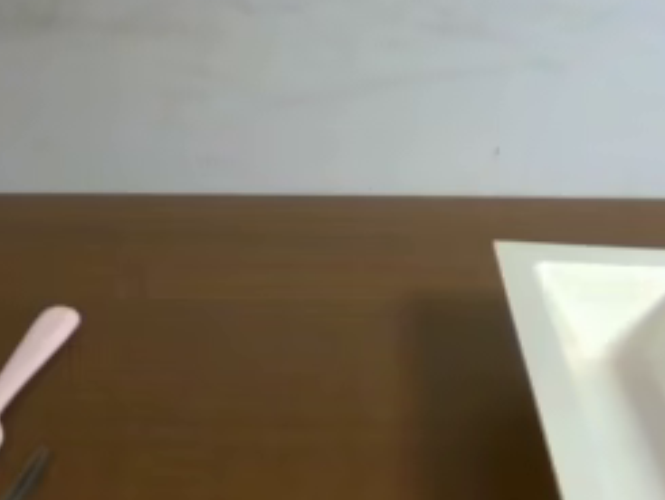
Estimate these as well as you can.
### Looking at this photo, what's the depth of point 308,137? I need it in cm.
About 60.6 cm from the camera.

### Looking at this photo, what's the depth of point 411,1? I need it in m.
Estimated at 0.573 m.

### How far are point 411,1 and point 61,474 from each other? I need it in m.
Roughly 0.369 m.

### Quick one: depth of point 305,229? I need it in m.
0.576 m or so.

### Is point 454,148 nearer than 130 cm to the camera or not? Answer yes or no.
yes

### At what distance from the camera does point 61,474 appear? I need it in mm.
Approximately 352 mm.

